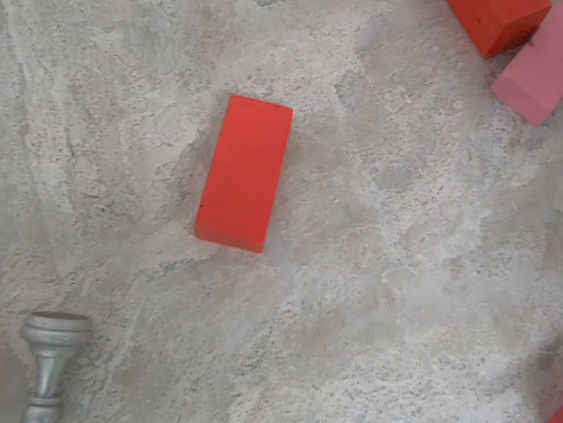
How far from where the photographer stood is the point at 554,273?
241 mm

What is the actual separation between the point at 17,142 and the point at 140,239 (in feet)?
0.228

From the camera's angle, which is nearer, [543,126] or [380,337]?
[380,337]

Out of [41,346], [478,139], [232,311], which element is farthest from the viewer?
[478,139]

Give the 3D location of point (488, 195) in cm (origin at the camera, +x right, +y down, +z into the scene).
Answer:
(9.2, -0.8, 25.0)

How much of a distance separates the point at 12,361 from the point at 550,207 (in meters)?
0.226

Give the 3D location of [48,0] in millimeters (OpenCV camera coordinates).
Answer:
(-113, -97, 274)

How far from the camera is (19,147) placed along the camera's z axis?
0.828 feet

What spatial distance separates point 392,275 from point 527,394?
6.6 centimetres

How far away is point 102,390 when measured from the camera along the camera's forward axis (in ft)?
0.743

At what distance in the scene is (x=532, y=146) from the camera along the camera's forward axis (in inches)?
10.15

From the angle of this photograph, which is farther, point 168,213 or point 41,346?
point 168,213

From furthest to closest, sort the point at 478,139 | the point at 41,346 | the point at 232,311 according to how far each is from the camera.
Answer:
1. the point at 478,139
2. the point at 232,311
3. the point at 41,346

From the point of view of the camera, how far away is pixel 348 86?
26.4cm

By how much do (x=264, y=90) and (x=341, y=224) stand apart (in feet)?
0.227

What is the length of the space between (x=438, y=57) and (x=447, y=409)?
0.484 ft

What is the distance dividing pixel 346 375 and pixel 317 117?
10.3 centimetres

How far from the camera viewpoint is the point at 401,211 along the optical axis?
0.248 metres

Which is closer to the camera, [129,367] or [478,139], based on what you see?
[129,367]

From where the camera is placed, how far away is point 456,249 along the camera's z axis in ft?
0.798

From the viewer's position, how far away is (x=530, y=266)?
0.242 m

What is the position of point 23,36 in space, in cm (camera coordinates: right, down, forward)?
(-12.1, -7.8, 26.8)

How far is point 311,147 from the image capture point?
255 millimetres
